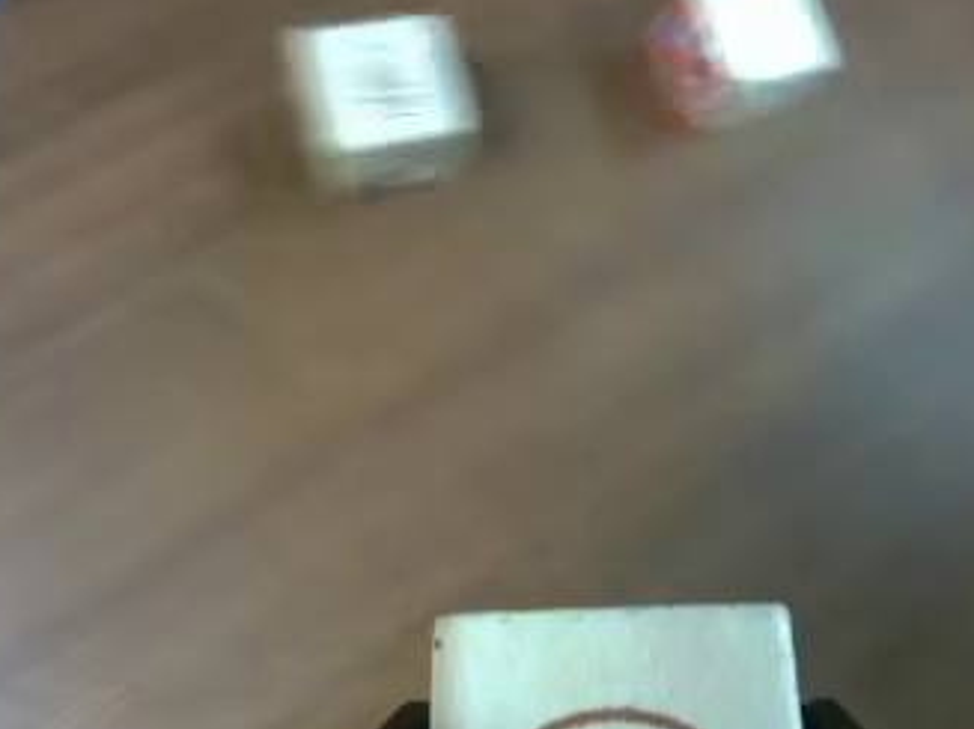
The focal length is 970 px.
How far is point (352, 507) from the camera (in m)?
0.230
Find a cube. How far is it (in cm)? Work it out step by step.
Location: (740, 46)
Edges: (654, 70), (822, 9)
Apparent size = √((822 - 654)² + (70 - 9)²) = 179 px
Real size ≈ 4.8 cm
Depth = focal length · real size / apparent size = 970 · 4.8 / 179 = 26.0 cm
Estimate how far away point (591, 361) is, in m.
0.251
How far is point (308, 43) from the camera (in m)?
0.214
